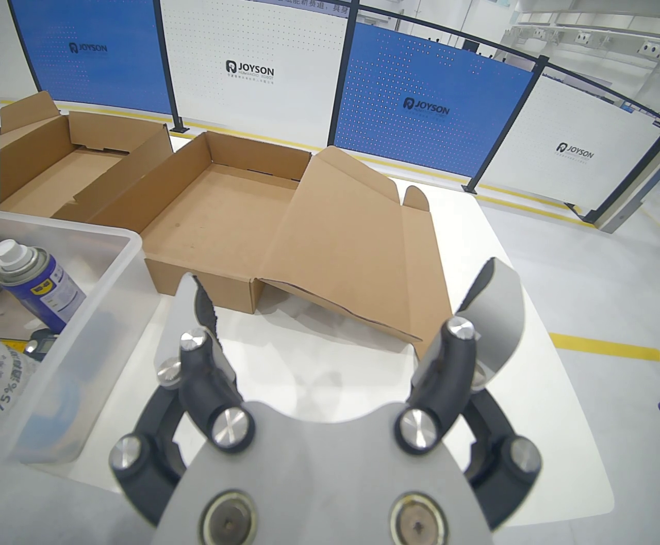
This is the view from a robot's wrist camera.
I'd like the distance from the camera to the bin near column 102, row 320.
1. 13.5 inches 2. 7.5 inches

2

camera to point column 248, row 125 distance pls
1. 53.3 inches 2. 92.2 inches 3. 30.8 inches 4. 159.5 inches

2

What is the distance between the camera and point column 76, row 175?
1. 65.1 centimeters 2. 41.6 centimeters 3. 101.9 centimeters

2

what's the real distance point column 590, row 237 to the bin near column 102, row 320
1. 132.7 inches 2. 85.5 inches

1

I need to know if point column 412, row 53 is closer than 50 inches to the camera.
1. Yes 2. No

2

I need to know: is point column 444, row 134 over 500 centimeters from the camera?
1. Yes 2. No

2

